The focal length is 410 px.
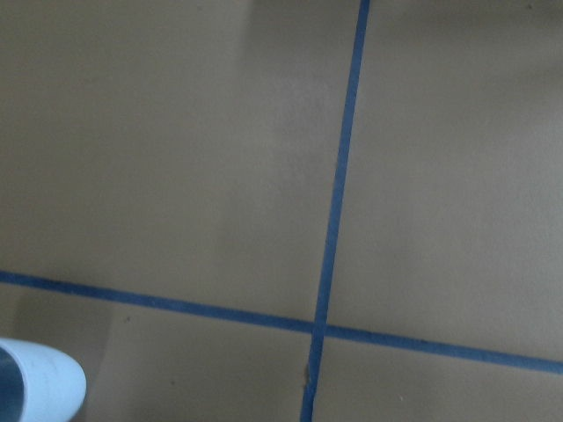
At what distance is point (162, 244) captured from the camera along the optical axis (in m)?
0.360

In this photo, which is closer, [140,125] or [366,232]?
[366,232]

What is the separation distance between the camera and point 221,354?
334 mm

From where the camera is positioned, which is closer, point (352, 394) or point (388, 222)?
point (352, 394)

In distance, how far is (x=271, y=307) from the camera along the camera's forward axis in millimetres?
346

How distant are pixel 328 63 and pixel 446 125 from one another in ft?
0.439

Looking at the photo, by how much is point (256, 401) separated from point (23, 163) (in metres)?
0.301

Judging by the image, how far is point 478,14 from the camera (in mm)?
443

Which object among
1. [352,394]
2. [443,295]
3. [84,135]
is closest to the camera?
[352,394]

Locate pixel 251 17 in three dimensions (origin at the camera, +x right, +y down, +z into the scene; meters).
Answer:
(-0.034, -0.206, 0.434)

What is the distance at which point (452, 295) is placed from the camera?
35.3 cm

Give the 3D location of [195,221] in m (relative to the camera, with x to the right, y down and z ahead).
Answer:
(-0.078, 0.010, 0.367)

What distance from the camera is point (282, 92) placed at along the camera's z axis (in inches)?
16.05

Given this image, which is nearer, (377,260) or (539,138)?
(377,260)

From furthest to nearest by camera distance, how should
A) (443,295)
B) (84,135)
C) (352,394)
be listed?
(84,135) > (443,295) > (352,394)

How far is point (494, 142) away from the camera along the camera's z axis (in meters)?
0.397

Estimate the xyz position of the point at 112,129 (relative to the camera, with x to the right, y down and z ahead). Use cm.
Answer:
(-16.4, -7.7, 39.2)

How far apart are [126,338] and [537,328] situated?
1.139 feet

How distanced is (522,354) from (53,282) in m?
0.403

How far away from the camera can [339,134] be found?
0.395m

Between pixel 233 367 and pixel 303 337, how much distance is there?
0.205 ft

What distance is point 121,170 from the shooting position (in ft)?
1.246

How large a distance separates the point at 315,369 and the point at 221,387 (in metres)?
0.077
